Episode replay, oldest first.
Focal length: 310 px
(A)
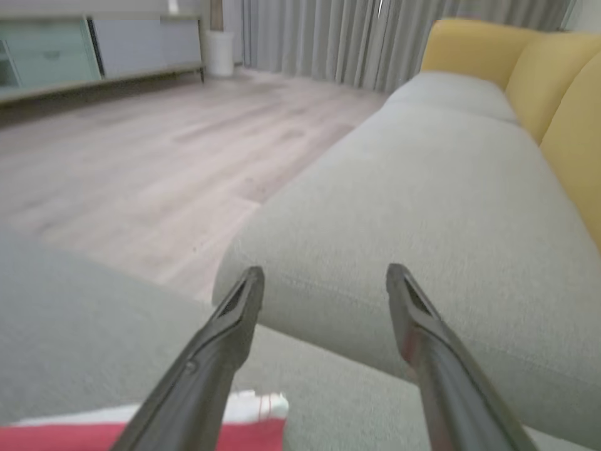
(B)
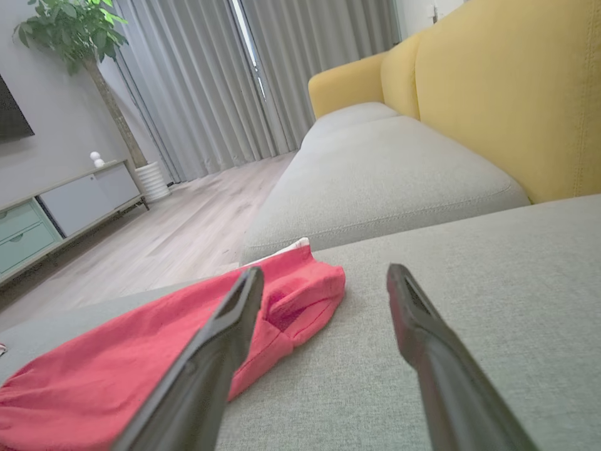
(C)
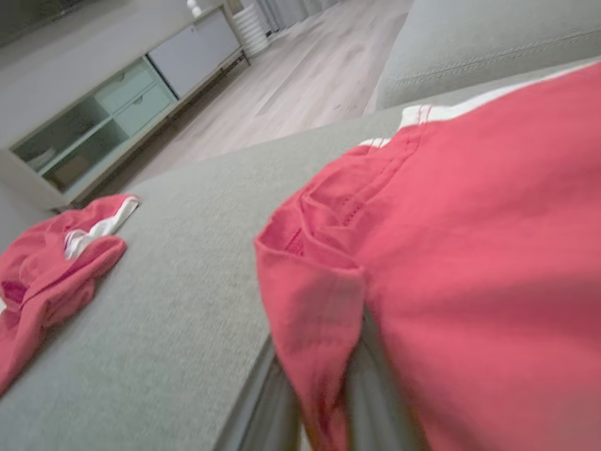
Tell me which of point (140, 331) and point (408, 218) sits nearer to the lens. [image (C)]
Point (408, 218) is nearer the lens.
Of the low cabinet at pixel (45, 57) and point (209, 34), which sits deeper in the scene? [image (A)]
Point (209, 34).
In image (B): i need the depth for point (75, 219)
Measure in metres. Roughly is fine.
It's about 2.2 m away.
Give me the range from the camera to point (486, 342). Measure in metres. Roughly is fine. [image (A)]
Looks like 0.3 m.
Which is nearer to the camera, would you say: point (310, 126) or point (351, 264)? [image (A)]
It looks like point (351, 264) is nearer.
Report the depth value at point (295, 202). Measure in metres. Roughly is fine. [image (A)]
0.5 m from the camera.
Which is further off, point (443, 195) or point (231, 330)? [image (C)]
Point (231, 330) sits farther back.
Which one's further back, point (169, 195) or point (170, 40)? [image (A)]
It's point (170, 40).
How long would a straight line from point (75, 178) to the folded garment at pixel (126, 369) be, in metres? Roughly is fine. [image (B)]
Around 2.6 m, point to point.
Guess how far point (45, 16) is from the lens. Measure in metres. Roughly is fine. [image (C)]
I'd estimate 1.8 m.
